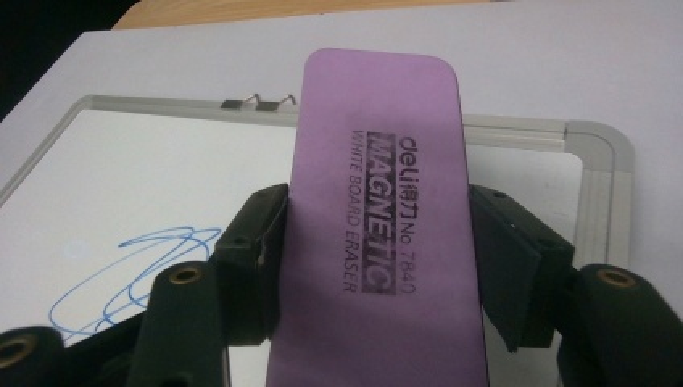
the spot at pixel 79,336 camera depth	202 mm
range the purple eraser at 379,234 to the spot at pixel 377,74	46 mm
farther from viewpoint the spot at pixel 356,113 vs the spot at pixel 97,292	the spot at pixel 97,292
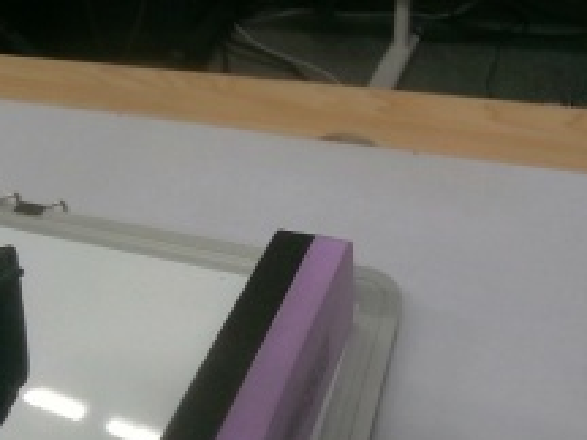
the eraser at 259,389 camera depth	170 mm
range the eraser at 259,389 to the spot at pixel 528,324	138 mm
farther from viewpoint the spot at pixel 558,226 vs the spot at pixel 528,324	the spot at pixel 558,226
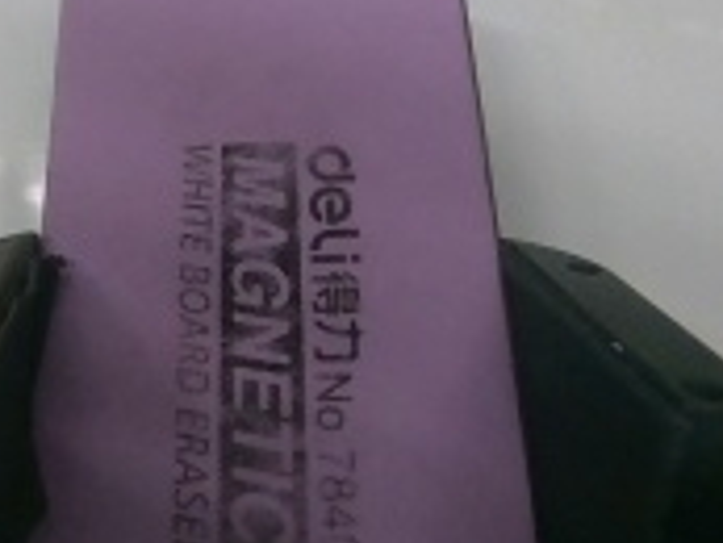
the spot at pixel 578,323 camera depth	81 mm
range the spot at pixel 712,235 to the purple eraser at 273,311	76 mm
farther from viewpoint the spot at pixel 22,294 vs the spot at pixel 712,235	the spot at pixel 712,235
